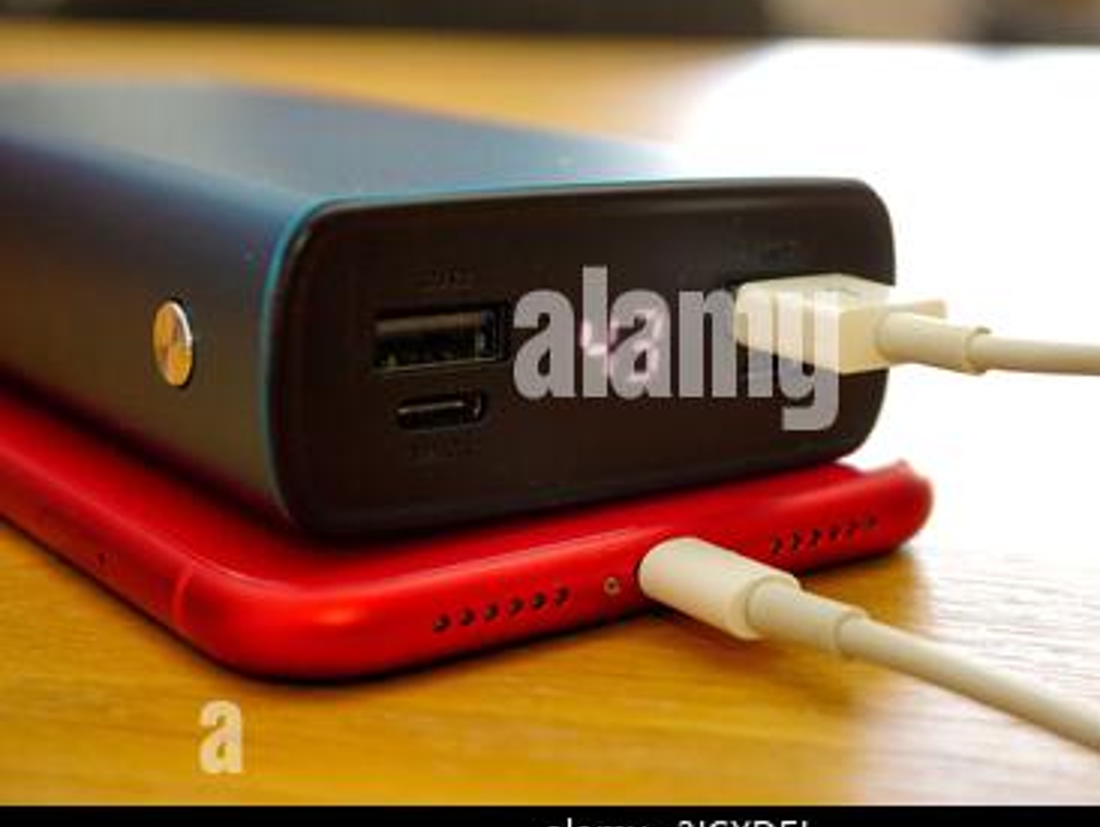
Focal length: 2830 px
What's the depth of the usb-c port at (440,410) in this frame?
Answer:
about 28.0 cm
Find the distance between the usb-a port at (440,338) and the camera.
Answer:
about 27.8 cm
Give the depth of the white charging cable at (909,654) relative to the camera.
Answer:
about 25.9 cm
